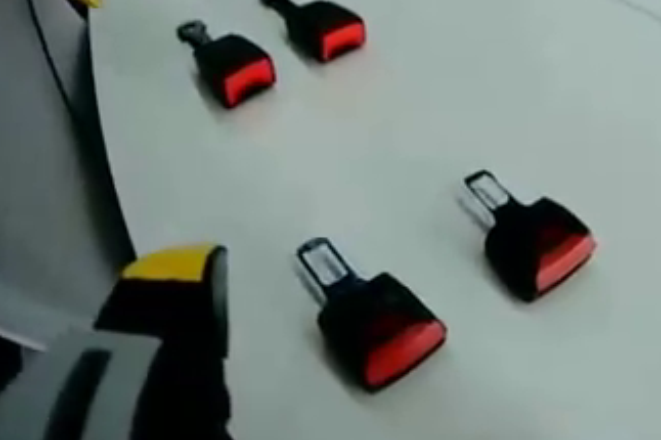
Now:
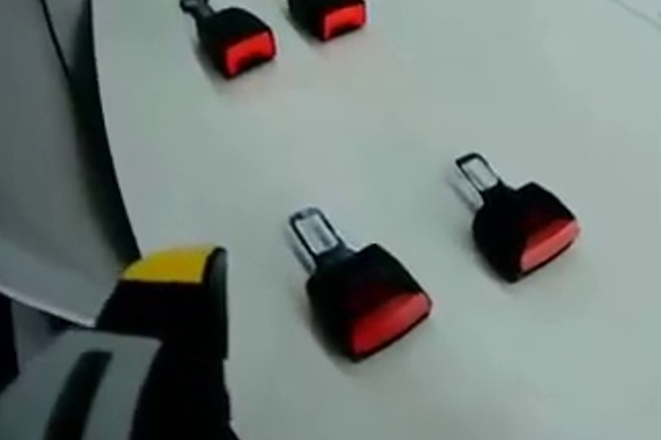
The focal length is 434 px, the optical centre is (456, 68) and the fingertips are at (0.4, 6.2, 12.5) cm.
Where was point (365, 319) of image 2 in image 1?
[380, 350]
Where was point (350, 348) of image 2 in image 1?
[366, 380]
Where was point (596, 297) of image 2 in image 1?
[613, 312]
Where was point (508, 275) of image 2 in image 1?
[524, 294]
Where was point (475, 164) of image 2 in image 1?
[485, 182]
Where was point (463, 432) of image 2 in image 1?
out of view
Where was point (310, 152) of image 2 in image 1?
[314, 179]
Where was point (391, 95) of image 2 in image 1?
[394, 114]
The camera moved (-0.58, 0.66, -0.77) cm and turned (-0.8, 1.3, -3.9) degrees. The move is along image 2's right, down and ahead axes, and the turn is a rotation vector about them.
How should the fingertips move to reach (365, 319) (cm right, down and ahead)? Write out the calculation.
Match in image 1: (380, 350)
Lens distortion: too large to triangulate
Estimated depth ≈ 17.1 cm
Right of the camera ≈ -4.2 cm
Down from the camera ≈ 11.5 cm
Offset = (right, down, depth) - fingertips = (-4.2, 11.5, 17.1) - (0.4, 6.2, 12.5) = (-4.6, 5.3, 4.6) cm
Between the fingers? no
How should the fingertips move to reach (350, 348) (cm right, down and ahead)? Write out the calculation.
Match in image 1: (366, 380)
Lens distortion: too large to triangulate
Estimated depth ≈ 16.6 cm
Right of the camera ≈ -4.9 cm
Down from the camera ≈ 13.0 cm
Offset = (right, down, depth) - fingertips = (-4.9, 13.0, 16.6) - (0.4, 6.2, 12.5) = (-5.3, 6.8, 4.1) cm
Between the fingers? no
